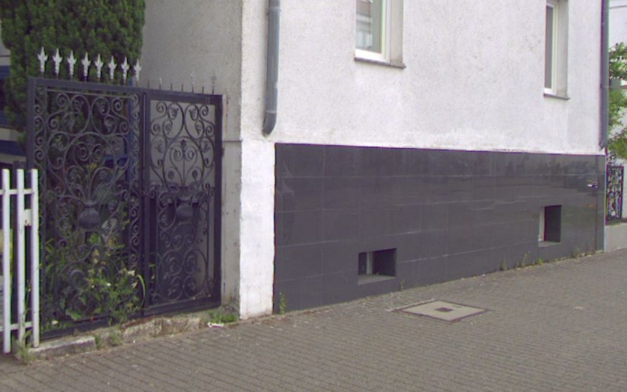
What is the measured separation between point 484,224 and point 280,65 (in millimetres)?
4188

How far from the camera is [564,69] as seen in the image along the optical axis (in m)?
12.0

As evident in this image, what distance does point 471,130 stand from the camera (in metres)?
9.47

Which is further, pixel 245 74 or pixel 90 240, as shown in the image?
pixel 245 74

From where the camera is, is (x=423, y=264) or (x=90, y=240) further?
(x=423, y=264)

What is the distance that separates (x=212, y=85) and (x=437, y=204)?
3420mm

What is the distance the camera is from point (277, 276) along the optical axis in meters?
6.67

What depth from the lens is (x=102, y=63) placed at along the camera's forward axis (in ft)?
17.6

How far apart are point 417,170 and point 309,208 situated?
6.25ft

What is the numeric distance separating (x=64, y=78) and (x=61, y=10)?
0.56 metres

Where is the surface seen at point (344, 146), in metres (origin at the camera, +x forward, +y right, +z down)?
(7.36, 0.28, -0.47)

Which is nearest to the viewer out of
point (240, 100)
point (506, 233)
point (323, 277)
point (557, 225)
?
point (240, 100)

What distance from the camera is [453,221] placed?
918cm

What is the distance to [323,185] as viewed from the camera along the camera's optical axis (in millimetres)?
7187

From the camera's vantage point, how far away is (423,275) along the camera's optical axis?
28.4 ft

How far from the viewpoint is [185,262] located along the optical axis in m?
6.11

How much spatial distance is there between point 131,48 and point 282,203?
2.00 metres

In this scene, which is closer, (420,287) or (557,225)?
(420,287)

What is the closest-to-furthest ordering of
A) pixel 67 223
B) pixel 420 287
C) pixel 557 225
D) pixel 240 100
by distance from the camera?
pixel 67 223 → pixel 240 100 → pixel 420 287 → pixel 557 225

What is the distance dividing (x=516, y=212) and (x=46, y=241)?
6.90 metres

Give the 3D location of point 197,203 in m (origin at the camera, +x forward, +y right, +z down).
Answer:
(6.25, -0.99, 0.07)

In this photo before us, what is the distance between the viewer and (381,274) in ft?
26.9

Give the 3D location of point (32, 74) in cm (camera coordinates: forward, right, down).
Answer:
(477, -189, -79)
